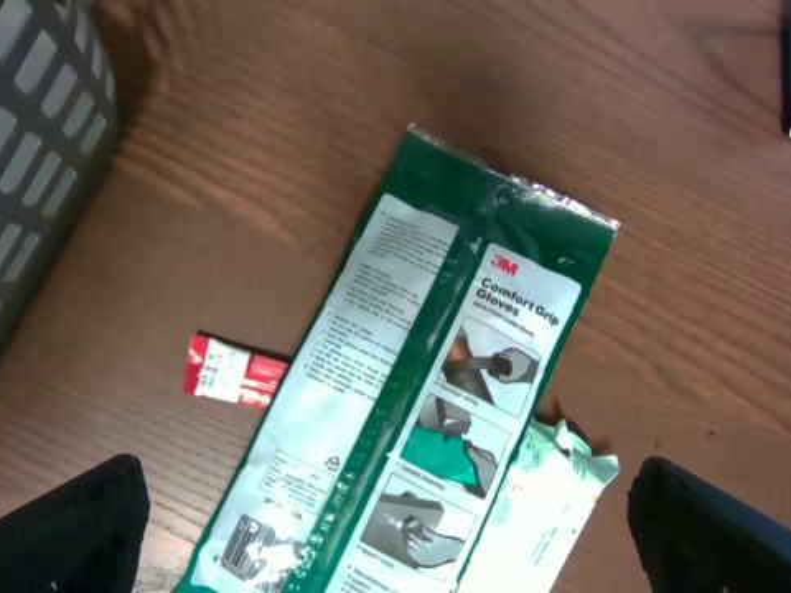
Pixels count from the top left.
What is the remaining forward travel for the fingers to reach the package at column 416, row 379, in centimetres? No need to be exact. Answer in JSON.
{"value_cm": 17}
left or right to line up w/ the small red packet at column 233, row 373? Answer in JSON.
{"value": "left"}
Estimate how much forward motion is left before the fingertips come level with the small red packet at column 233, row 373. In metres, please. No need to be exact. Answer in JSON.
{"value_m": 0.19}
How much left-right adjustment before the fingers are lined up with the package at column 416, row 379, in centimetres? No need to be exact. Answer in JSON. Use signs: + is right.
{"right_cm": 2}
